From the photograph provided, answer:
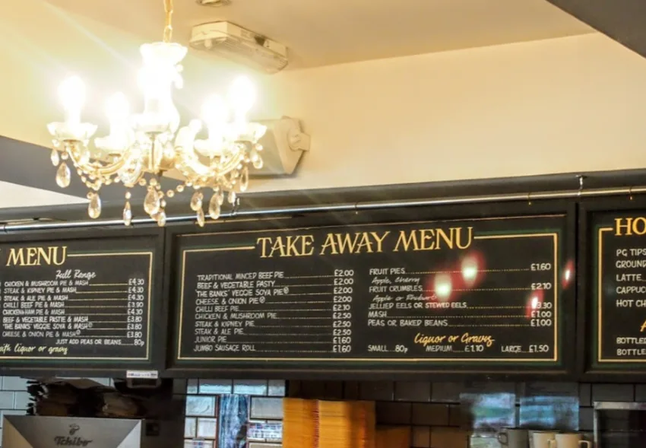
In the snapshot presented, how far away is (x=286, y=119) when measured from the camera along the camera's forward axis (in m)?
4.31

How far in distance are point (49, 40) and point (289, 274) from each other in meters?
1.36

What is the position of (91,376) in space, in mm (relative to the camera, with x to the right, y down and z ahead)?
(-1062, 698, 4621)

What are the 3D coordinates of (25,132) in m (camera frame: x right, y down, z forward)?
(-1.14, -0.35, 3.87)

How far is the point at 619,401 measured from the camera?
389 centimetres

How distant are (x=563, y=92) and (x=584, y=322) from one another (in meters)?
0.91

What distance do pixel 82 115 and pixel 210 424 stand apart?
1.55 metres

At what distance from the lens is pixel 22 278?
4.96 meters

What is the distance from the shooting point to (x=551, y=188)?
12.6 feet

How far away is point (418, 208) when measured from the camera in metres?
4.01

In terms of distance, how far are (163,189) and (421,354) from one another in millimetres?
1540

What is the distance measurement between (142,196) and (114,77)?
2.91 ft

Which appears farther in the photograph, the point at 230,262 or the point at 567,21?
the point at 230,262

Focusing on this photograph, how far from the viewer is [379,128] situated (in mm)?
4258

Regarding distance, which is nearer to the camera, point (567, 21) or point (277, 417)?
point (567, 21)

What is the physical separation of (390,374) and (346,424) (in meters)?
0.33

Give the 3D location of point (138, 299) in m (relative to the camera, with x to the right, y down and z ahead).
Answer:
(-0.84, 0.34, 4.61)

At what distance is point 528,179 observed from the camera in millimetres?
3883

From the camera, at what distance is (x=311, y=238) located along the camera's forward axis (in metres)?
4.24

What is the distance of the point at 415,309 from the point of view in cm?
399
